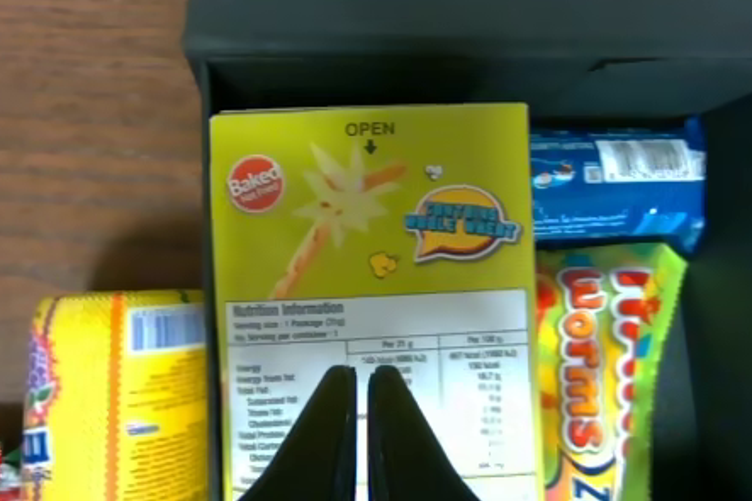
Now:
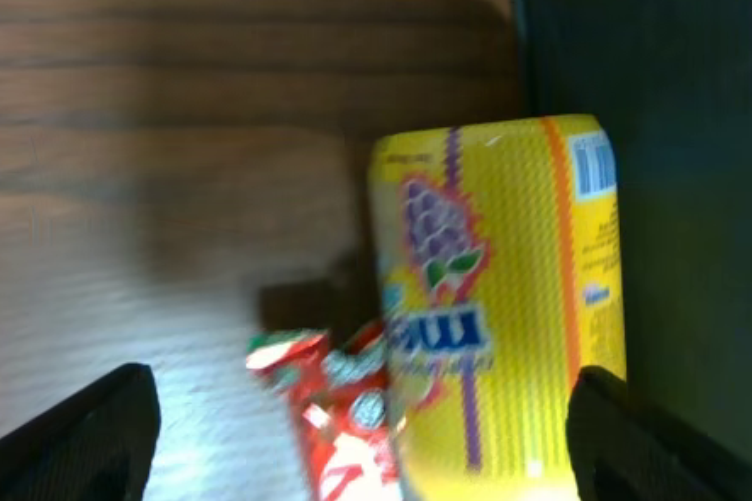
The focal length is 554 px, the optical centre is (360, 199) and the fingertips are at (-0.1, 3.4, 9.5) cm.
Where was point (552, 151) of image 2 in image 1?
[111, 317]
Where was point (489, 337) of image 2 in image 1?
[52, 454]
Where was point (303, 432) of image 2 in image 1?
out of view
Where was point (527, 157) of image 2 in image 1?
[91, 320]
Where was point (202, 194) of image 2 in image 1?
out of view
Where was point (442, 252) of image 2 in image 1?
[36, 384]
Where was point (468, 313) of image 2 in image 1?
[42, 434]
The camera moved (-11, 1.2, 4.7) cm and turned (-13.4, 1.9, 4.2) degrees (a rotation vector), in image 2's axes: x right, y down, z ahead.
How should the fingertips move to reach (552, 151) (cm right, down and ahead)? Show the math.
In image 1: (111, 317)
Lens distortion: small
Corrected for the turn = (111, 317) rotated by (13.4, -1.9, -4.2) degrees = (100, 205)
Parallax in x = 100 − 552 = -452 px
Pixels from centre = 100 − 360 = -260 px
Depth = (focal length × move right − pixels from centre × move ahead) / parallax = (554 × (-11) − (-260) × 4.7) / (-452) = (-6094 − (-1222)) / (-452) = -4872 / (-452) = 10.8 cm
Right of the camera = (x − centre x) × depth / focal length = (552 − 360) × 10.8 / 554 = 3.7 cm
Down from the camera = (y − centre y) × depth / focal length = (151 − 199) × 10.8 / 554 = -0.9 cm
Offset = (right, down, depth) − fingertips = (3.7, -0.9, 10.8) − (-0.1, 3.4, 9.5) = (3.8, -4.3, 1.3) cm
Would the fingertips close on that exact spot? no
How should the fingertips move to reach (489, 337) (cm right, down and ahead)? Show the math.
In image 1: (52, 454)
Lens distortion: small
Corrected for the turn = (52, 454) rotated by (13.4, -1.9, -4.2) degrees = (67, 333)
Parallax in x = 67 − 489 = -422 px
Pixels from centre = 67 − 360 = -293 px
Depth = (focal length × move right − pixels from centre × move ahead) / parallax = (554 × (-11) − (-293) × 4.7) / (-422) = (-6094 − (-1377.1)) / (-422) = -4716.9 / (-422) = 11.2 cm
Right of the camera = (x − centre x) × depth / focal length = (489 − 360) × 11.2 / 554 = 2.6 cm
Down from the camera = (y − centre y) × depth / focal length = (337 − 199) × 11.2 / 554 = 2.8 cm
Offset = (right, down, depth) − fingertips = (2.6, 2.8, 11.2) − (-0.1, 3.4, 9.5) = (2.7, -0.6, 1.7) cm
Would the fingertips close on that exact spot? no
